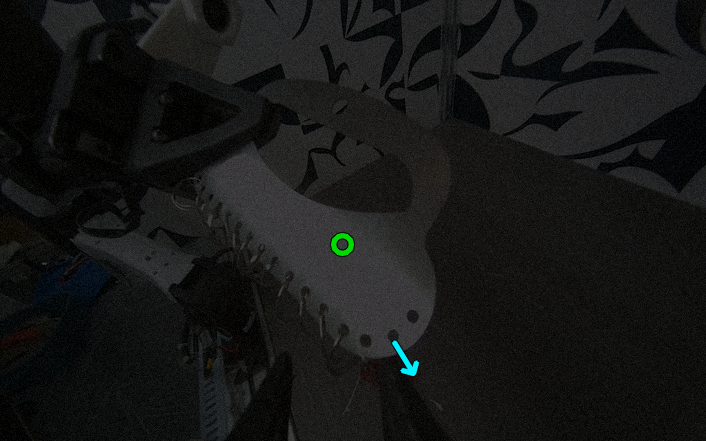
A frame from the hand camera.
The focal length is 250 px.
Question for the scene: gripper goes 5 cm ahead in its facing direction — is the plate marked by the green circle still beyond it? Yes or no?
no
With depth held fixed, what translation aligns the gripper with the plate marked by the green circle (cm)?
right 0.4 cm; up 3.6 cm
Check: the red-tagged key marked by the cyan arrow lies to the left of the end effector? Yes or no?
no
